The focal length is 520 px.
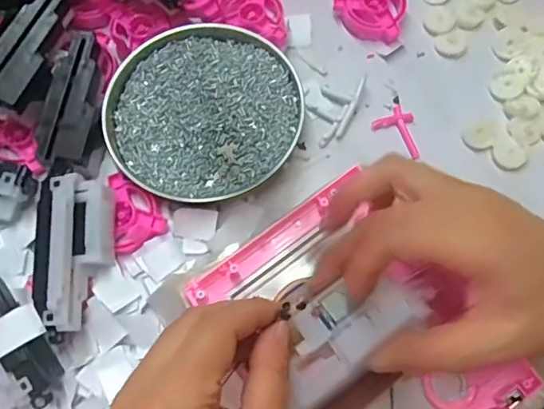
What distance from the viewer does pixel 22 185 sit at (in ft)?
1.154

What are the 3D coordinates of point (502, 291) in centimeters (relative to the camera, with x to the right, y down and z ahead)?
(10.0, 3.7, 22.7)

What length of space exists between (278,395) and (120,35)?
0.290 metres

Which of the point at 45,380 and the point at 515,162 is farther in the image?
the point at 515,162

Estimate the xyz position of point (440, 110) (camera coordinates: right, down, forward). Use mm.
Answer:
(124, -69, 386)

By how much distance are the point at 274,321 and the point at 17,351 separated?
159mm

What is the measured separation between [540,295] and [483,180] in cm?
15.7

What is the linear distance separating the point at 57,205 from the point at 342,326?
186mm

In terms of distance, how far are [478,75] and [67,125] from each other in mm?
296

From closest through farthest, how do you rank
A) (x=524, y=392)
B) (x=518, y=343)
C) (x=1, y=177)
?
1. (x=518, y=343)
2. (x=524, y=392)
3. (x=1, y=177)

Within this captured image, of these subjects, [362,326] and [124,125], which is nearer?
[362,326]

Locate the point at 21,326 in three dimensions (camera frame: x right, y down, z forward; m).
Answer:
(-0.147, 0.071, 0.307)

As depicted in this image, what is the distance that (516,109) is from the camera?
1.241 feet

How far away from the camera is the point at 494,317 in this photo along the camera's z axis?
0.754 ft

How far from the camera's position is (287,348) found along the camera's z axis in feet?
0.833

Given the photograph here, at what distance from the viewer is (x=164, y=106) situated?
1.254 feet

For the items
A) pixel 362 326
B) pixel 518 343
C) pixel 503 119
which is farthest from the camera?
pixel 503 119

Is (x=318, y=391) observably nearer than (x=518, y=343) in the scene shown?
No

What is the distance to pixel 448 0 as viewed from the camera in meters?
0.415

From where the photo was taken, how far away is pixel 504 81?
38.4cm

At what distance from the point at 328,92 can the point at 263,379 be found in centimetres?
22.9

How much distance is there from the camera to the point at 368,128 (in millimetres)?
383

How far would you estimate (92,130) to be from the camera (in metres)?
0.357
